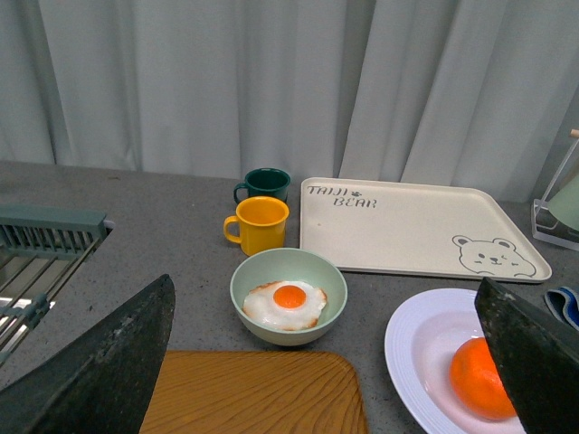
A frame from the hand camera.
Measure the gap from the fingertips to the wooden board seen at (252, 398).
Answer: 285 mm
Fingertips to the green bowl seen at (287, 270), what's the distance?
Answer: 370 mm
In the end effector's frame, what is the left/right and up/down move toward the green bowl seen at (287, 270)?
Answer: 12 mm left, then 222 mm down
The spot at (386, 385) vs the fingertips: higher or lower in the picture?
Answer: lower
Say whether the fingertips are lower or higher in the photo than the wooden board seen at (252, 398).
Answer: higher
